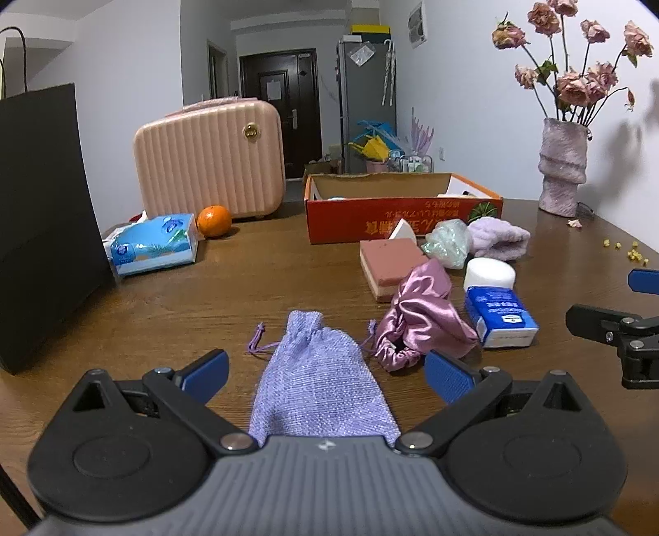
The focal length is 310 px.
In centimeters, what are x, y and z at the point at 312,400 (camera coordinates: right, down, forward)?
(-0.9, 7.4, 17.3)

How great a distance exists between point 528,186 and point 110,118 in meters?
3.328

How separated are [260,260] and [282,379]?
0.904 feet

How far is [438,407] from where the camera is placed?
20.3cm

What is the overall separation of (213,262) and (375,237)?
0.823 ft

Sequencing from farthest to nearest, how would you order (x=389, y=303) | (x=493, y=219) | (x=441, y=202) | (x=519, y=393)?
(x=441, y=202), (x=493, y=219), (x=389, y=303), (x=519, y=393)

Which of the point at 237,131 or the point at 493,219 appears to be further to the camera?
the point at 237,131

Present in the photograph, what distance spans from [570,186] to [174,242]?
85.0cm

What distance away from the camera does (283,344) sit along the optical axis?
0.229 metres

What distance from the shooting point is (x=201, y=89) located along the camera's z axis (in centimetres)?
258.3

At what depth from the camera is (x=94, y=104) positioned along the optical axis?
2.024 metres

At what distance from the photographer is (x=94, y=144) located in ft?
7.299

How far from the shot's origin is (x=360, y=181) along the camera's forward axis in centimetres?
64.7

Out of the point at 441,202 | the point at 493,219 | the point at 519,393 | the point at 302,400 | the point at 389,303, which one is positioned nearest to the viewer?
the point at 519,393

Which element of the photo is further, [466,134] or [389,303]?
[466,134]

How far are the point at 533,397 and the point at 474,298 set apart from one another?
22.7cm

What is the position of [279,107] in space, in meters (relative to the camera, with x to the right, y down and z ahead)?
(-0.746, -2.597, 4.221)

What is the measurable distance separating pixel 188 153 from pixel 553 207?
0.837 m

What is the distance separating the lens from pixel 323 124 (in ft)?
14.449

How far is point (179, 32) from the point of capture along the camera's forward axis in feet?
6.084

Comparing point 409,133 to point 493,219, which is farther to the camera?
point 409,133

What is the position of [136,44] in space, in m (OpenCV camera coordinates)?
(-1.780, -2.149, 1.819)

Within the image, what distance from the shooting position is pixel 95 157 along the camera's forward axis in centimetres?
228.5
